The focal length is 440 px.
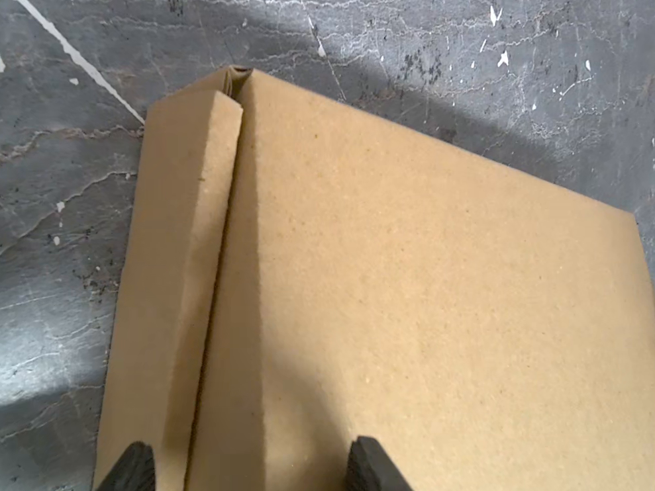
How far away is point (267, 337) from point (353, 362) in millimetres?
24

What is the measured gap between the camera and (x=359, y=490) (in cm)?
8.6

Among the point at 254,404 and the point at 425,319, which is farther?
the point at 425,319

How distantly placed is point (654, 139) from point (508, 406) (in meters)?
0.41

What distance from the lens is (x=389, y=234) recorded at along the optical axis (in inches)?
4.93

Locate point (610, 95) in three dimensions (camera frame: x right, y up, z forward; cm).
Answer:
(21.0, 10.8, 37.6)

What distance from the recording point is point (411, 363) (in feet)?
0.40

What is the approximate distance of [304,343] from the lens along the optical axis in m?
0.10

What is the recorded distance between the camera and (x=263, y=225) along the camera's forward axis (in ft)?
0.32

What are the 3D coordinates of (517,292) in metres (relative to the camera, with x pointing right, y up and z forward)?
(0.062, -0.014, 0.166)

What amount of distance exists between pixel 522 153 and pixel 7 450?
301 mm

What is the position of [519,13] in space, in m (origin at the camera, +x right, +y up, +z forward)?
(0.108, 0.126, 0.274)

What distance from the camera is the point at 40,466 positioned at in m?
0.13

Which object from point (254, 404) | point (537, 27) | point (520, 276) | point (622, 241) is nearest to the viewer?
point (254, 404)

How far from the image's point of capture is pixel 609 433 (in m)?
0.19

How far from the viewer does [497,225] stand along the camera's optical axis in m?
0.17

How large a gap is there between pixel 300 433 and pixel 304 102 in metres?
0.07

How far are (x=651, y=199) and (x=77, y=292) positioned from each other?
1.681 feet

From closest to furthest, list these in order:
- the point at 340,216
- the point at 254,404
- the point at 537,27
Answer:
the point at 254,404 → the point at 340,216 → the point at 537,27

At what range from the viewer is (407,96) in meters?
0.22

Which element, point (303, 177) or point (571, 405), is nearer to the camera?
point (303, 177)

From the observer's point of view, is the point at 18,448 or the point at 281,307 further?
the point at 18,448

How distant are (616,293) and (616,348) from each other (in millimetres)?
25
